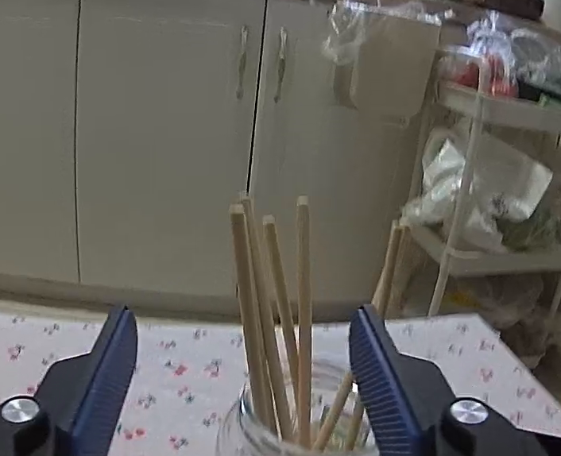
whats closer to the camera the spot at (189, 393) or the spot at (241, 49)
The spot at (189, 393)
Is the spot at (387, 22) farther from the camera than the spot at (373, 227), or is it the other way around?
The spot at (373, 227)
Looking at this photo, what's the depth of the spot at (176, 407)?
331 mm
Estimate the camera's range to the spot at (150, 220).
1040 mm
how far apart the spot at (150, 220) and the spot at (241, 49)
412 mm
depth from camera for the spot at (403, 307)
1060 mm
